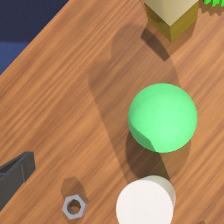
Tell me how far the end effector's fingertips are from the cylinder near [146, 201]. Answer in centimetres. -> 4.3 cm
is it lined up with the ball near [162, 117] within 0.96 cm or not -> nope
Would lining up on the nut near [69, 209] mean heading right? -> nope
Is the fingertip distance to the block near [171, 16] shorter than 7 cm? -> nope
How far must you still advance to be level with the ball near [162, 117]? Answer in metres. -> 0.054 m
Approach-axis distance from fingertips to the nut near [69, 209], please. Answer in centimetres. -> 7.6 cm
